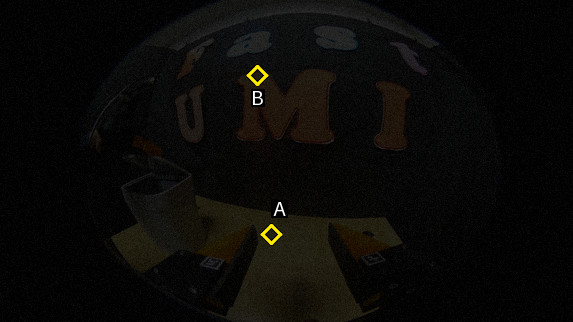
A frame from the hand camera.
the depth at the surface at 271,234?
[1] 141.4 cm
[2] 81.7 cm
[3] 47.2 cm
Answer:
[3] 47.2 cm
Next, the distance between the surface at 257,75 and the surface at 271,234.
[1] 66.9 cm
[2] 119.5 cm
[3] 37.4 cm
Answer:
[1] 66.9 cm
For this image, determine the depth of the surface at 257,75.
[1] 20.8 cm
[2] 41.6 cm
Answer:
[2] 41.6 cm
